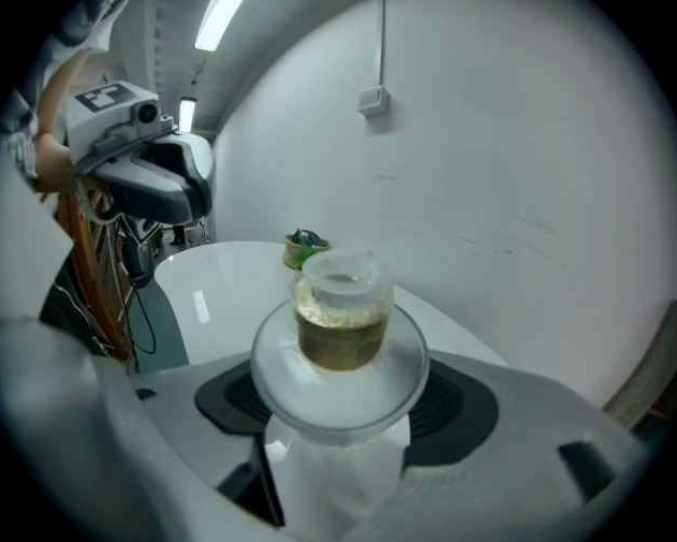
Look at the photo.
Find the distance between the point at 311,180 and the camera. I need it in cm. 67.9
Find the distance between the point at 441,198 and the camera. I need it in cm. 37.0
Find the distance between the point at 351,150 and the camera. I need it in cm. 51.2
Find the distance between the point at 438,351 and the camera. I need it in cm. 24.2
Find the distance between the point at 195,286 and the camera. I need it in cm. 35.2
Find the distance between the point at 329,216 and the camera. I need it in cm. 65.1
